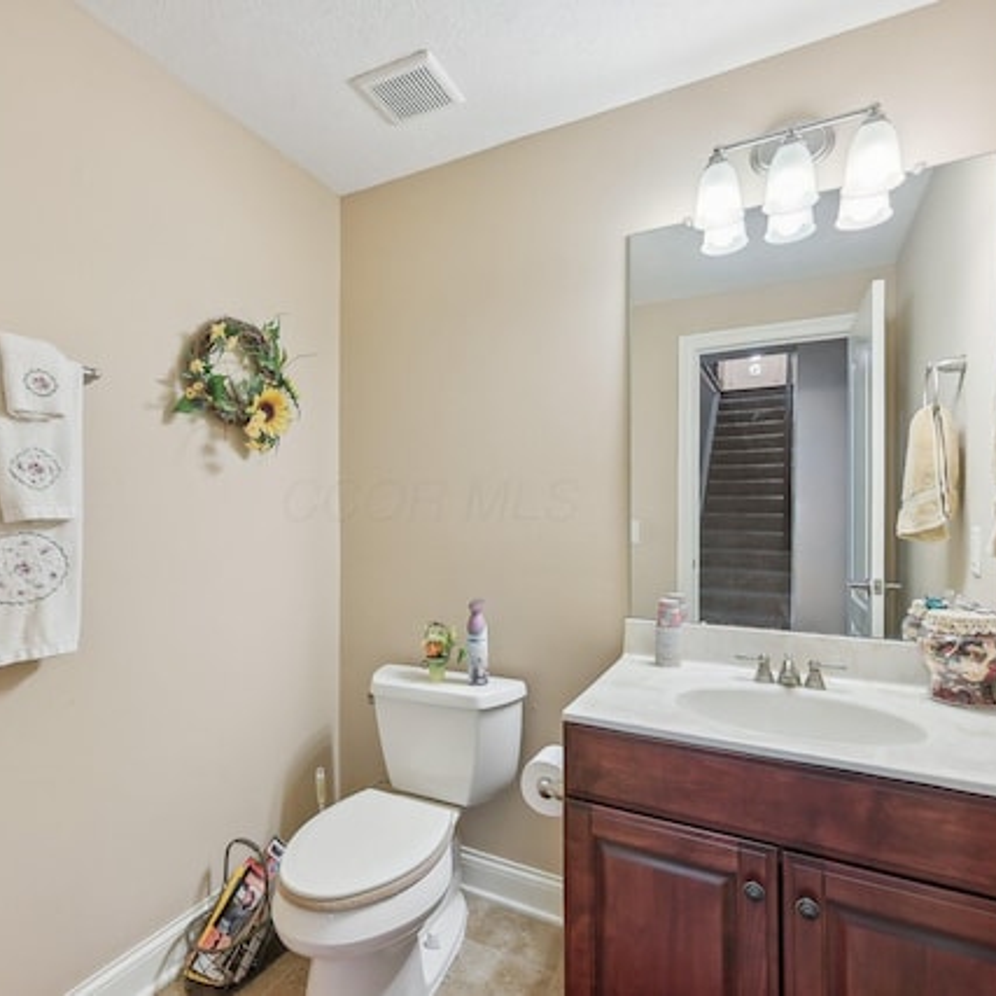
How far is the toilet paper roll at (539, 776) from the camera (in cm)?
139.5
